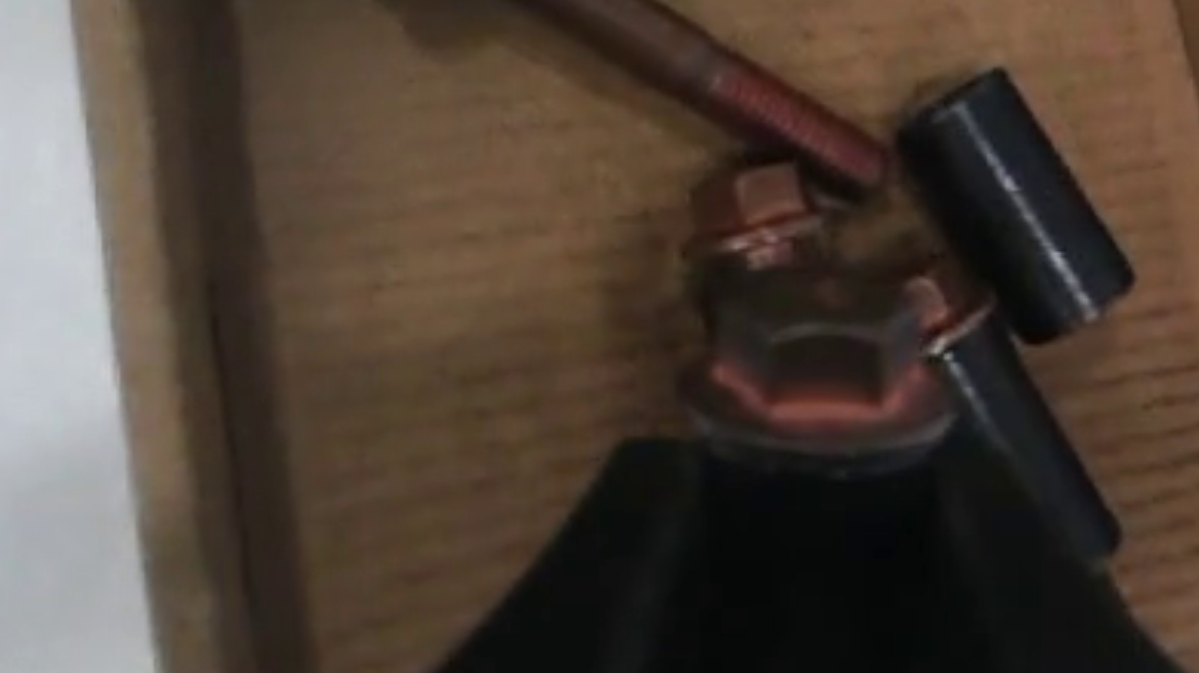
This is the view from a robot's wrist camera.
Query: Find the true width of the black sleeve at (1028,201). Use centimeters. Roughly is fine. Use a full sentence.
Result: The real width of the black sleeve at (1028,201) is roughly 2cm.
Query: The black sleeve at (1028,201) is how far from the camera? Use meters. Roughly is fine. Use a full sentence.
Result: The black sleeve at (1028,201) is at a depth of 0.19m.
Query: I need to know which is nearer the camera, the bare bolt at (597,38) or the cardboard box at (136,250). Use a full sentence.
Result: Between the bare bolt at (597,38) and the cardboard box at (136,250), the one that comes first in depth is the cardboard box.
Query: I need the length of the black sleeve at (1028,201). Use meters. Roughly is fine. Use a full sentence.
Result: The longest measurement of the black sleeve at (1028,201) is around 0.03m.
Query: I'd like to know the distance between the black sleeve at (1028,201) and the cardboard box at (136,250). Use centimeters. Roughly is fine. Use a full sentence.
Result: The distance from the black sleeve at (1028,201) to the cardboard box at (136,250) is 10cm.
